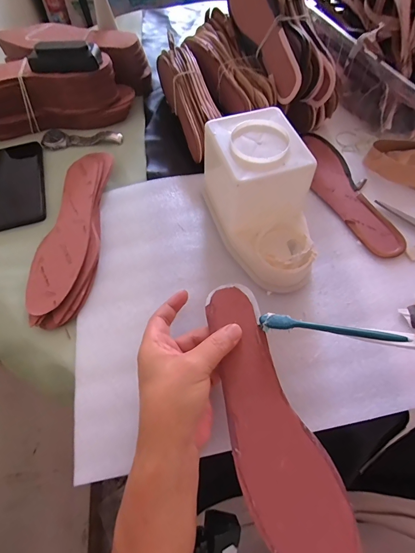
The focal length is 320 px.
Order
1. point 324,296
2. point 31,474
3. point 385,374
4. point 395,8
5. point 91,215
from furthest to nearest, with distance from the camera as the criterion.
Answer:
point 31,474 > point 395,8 > point 91,215 > point 324,296 > point 385,374

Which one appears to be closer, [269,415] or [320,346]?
[269,415]

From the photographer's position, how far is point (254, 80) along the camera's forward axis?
1.635 ft

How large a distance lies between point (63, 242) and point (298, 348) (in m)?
0.33

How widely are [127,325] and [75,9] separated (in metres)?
0.98

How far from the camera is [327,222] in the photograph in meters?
0.44

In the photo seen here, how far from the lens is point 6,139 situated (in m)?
0.57

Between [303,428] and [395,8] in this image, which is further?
[395,8]

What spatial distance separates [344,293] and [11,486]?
593mm

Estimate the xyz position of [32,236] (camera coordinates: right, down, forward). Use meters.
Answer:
(-0.254, -0.059, 0.469)

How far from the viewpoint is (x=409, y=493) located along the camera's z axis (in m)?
0.43

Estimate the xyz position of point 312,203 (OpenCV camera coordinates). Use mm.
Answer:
(149, -103, 456)

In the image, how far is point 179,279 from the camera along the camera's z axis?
1.311ft

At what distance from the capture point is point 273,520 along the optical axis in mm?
255

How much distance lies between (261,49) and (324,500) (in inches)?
23.00

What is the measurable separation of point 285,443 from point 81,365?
0.23 metres

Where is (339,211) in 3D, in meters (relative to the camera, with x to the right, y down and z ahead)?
(0.186, -0.091, 0.452)

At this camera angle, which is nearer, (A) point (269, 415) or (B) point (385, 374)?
(A) point (269, 415)

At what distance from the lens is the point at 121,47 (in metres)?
0.52

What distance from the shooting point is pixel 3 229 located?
47.5cm

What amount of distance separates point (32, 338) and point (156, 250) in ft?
0.62

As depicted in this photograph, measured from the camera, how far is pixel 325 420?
12.67 inches

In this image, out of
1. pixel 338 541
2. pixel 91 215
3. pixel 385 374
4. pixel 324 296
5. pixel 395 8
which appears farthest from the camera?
pixel 395 8
